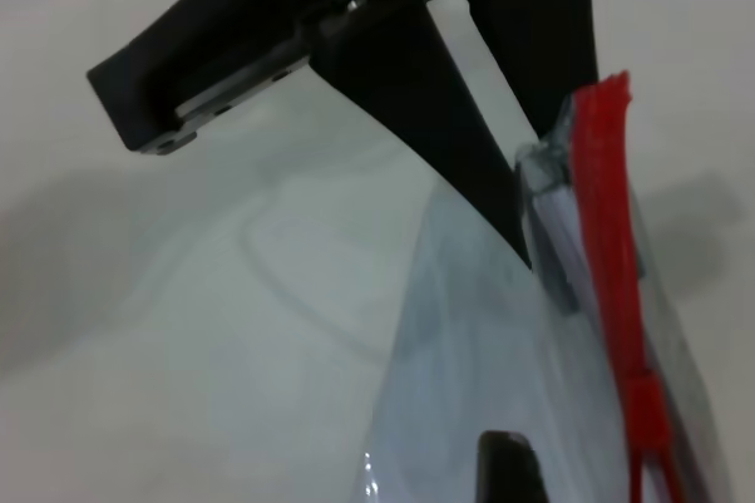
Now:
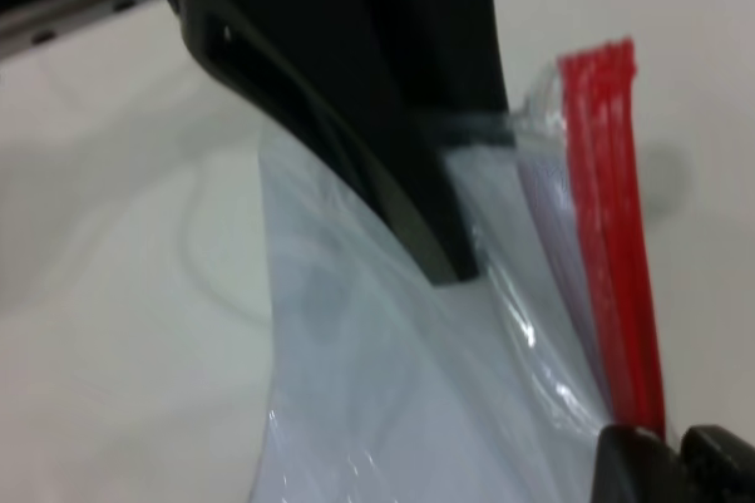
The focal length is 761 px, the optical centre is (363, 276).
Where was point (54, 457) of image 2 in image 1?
[141, 478]
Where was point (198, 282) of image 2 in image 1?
[278, 309]
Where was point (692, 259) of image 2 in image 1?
out of view
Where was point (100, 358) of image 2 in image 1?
[184, 381]
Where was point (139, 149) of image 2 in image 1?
[219, 179]
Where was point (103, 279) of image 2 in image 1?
[186, 304]
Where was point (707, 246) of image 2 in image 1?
out of view
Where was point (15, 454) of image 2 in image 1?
[103, 475]
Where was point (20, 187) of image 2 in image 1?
[104, 215]
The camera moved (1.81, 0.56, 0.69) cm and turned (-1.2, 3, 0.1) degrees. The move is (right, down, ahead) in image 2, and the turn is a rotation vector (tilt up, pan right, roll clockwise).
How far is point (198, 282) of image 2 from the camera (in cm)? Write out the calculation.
Match in image 1: (278, 309)
Lens distortion: small
With the camera's turn undone = (278, 309) rotated by (1.2, -3, -0.1) degrees = (237, 293)
Disparity in x = 237 - 198 = 39 px
Pixels from centre = 237 - 363 = -126 px
Depth = (focal length * move right - pixels from centre * move ahead) / disparity = (761 * 1.81 - (-126) * 0.69) / 39 = (1377.41 - (-86.94)) / 39 = 1464.35 / 39 = 37.5 cm
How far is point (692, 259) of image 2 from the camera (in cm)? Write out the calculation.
Match in image 1: out of view, so can't triangulate
Estimated depth ≈ 30.4 cm
